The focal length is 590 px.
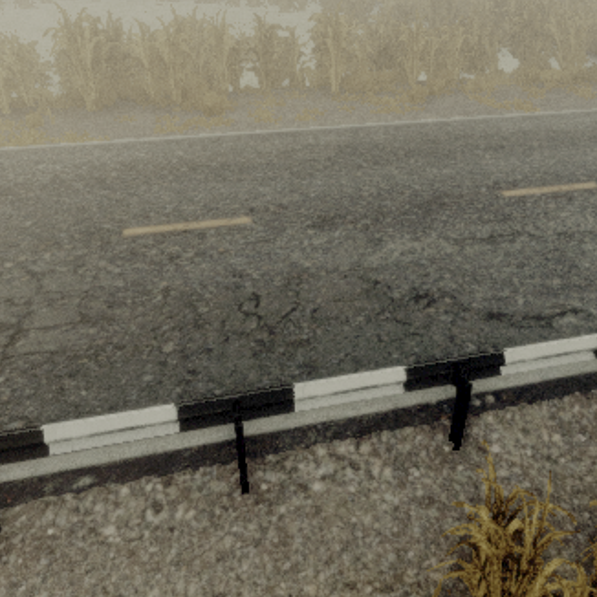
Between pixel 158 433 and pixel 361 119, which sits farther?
pixel 361 119

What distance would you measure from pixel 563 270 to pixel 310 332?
11.7 ft

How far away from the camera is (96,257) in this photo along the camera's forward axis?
796cm

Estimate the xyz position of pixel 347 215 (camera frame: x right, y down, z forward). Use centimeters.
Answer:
(76, -129, 870)

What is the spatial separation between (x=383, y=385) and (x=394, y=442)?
2.57ft

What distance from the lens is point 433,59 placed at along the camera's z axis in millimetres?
14552

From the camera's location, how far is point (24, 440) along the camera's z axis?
499cm

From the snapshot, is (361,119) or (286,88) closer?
(361,119)

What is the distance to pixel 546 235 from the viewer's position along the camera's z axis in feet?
26.9

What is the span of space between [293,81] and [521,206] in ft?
25.7

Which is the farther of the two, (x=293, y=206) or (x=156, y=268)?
(x=293, y=206)

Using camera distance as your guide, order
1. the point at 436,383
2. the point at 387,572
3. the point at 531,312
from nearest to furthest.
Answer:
the point at 387,572, the point at 436,383, the point at 531,312

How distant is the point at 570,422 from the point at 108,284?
5513 millimetres

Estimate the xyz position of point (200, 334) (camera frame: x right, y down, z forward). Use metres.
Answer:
(-1.06, 0.36, 6.81)

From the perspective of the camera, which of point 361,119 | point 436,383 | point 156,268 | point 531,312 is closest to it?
point 436,383

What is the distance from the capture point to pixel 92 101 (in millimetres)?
12827

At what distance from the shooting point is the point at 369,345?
261 inches

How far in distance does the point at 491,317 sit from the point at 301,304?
2.29m

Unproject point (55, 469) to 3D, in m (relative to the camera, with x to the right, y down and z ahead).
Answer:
(-2.09, 1.45, 5.62)

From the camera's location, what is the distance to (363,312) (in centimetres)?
703

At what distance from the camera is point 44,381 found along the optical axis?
6350 millimetres

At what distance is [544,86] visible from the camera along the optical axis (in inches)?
563

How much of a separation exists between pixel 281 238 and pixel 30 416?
372 cm
